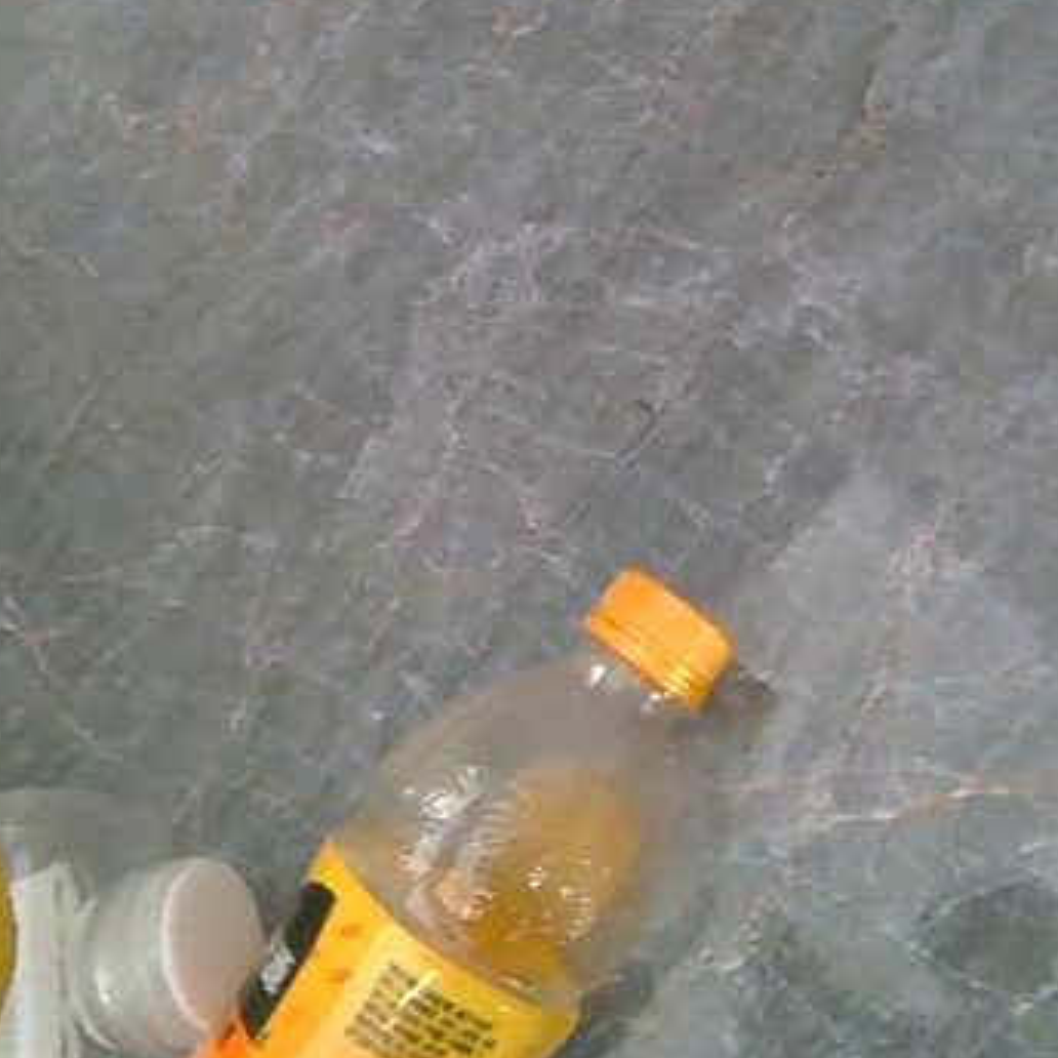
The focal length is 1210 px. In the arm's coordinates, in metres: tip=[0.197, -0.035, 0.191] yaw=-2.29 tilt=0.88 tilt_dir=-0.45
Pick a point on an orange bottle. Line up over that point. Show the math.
Orange bottle: at (441, 942)
Spot straight below the gripper: (869, 911)
Offset right in the image ≈ -0.073 m
Offset up in the image ≈ -0.005 m
Image right, in the arm's axes = (cos(yaw), sin(yaw)) = (cos(-2.29), sin(-2.29)) = (-0.659, -0.752)
Image up, in the arm's axes = (-sin(yaw), cos(yaw)) = (0.752, -0.659)
Move = offset right × image right + offset up × image up = -0.073 × (-0.659, -0.752) + (-0.005) × (0.752, -0.659) = (0.044, 0.058) m
Target = tip + move = (0.197, -0.035) + (0.044, 0.058) = (0.241, 0.023) m
Length of the move = √(0.044² + 0.058²) = 0.073 m
Lined up already (within 0.02 m)? 0.073 ≥ 0.02, so no
